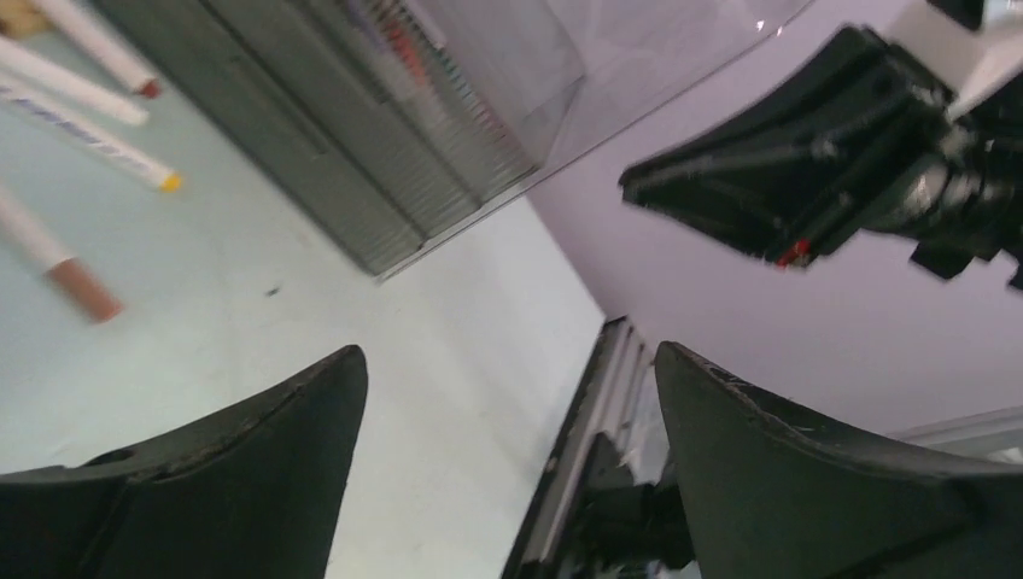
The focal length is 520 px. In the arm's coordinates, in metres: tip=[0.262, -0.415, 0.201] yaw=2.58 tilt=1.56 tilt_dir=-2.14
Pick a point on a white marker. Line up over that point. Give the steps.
White marker: pixel (33, 103)
Going straight down, the gripper lands at: (209, 492)
Offset right in the image: about -0.144 m
Offset up in the image: about 0.146 m
Image right, in the arm's axes = (cos(yaw), sin(yaw)) = (cos(2.58), sin(2.58)) = (-0.846, 0.533)
Image up, in the arm's axes = (-sin(yaw), cos(yaw)) = (-0.533, -0.846)
Move = offset right * image right + offset up * image up = -0.144 * (-0.846, 0.533) + 0.146 * (-0.533, -0.846) = (0.044, -0.200) m
New position = tip + move = (0.262, -0.415) + (0.044, -0.200) = (0.306, -0.615) m
Distance to move = sqrt(0.044^2 + (-0.200)^2) = 0.205 m
Lined up before the move (within 0.02 m)? 0.205 >= 0.02, so no
